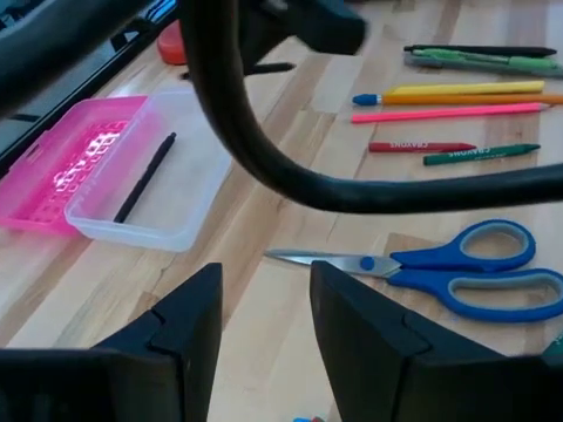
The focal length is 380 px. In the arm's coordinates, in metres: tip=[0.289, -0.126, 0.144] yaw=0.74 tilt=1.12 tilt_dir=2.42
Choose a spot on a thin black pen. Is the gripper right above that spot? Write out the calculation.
Thin black pen: pixel (146, 177)
Where the gripper would land: below the picture
Error right in the picture ≈ -0.139 m
Error up in the picture ≈ 0.246 m
Picture right, in the arm's axes = (cos(yaw), sin(yaw)) = (cos(0.74), sin(0.74)) = (0.738, 0.674)
Picture up, in the arm's axes = (-sin(yaw), cos(yaw)) = (-0.674, 0.738)
Move = error right × picture right + error up × picture up = -0.139 × (0.738, 0.674) + 0.246 × (-0.674, 0.738) = (-0.268, 0.088) m
Goal = tip + move = (0.289, -0.126) + (-0.268, 0.088) = (0.021, -0.038) m
Distance to move = √((-0.268)² + 0.088²) = 0.282 m
Lined up (within 0.02 m)? 0.282 ≥ 0.02, so no
